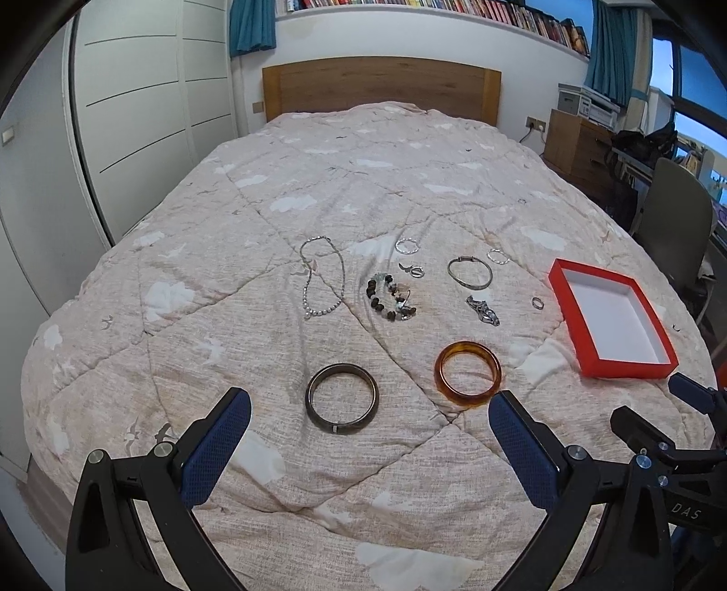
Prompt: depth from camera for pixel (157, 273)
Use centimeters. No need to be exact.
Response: Roughly 39 cm

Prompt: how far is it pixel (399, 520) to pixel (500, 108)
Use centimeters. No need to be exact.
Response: Roughly 217 cm

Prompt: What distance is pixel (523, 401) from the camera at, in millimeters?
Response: Roughly 253 mm

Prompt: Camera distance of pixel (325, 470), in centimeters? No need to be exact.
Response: Roughly 22 cm

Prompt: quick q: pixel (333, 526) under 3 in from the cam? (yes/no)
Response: No

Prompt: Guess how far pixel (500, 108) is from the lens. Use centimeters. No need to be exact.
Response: Roughly 140 cm

